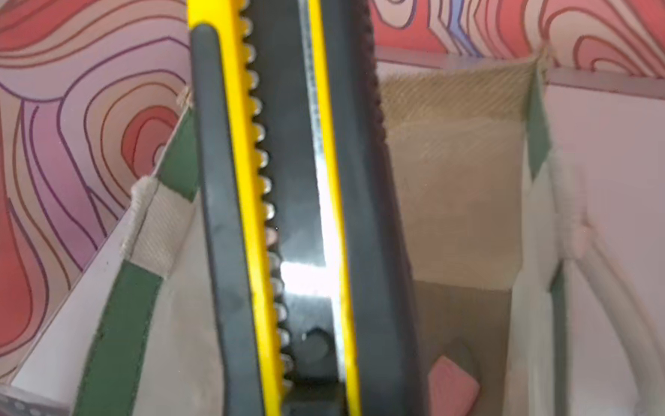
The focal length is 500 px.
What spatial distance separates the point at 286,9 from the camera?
0.081 m

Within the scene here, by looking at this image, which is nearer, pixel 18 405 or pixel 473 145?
pixel 473 145

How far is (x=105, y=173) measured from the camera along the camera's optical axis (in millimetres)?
631

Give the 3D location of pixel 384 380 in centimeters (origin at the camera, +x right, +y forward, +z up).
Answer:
(0.8, 7.8, -2.4)

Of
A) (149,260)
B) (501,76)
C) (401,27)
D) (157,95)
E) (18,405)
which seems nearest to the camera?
(501,76)

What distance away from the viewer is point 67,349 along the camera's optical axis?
20.17 inches

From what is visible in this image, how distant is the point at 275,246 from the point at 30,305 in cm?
62.0

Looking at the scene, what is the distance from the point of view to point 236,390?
82 mm

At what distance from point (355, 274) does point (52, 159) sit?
0.590 metres

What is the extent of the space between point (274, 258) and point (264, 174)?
0.042 ft

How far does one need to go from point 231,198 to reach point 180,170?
19.5 cm

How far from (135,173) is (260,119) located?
2.101 feet

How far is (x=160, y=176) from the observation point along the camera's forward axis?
0.835ft

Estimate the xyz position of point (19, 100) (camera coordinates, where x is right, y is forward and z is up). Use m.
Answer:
(-0.329, 0.521, 0.105)

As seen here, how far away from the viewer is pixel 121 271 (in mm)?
237

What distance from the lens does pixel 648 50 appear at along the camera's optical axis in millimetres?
436

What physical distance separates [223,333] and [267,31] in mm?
47

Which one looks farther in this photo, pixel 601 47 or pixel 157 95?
pixel 157 95

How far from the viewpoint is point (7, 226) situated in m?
0.543

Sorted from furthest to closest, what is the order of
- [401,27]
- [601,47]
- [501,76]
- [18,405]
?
[401,27], [601,47], [18,405], [501,76]

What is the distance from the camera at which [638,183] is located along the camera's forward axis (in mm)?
413

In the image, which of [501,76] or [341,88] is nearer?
[341,88]

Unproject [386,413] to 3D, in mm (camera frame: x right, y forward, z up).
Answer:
(8, 78, -29)
